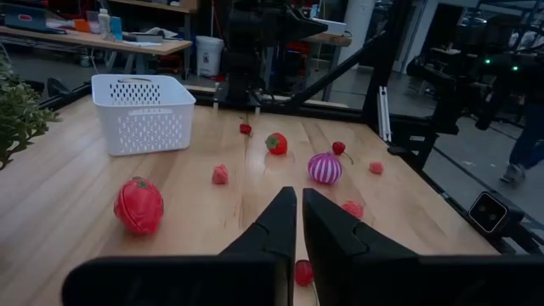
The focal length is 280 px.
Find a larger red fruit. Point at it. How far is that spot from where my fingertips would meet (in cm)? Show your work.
Where the fingertips would meet: pixel (299, 203), depth ≈ 11.0 cm
Larger red fruit: pixel (138, 208), depth ≈ 28.3 cm
Forward = object depth - fingertip depth = 28.3 - 11.0 = 17.3 cm
Right of the fingertips ≈ -15.0 cm
Down from the fingertips ≈ 3.6 cm
Straight-line distance = sqrt(forward^2 + right^2 + down^2) = sqrt(17.3^2 + (-15.0)^2 + 3.6^2) = 23.2 cm
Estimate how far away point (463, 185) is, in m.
2.293
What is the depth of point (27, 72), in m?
3.013
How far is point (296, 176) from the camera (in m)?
0.459
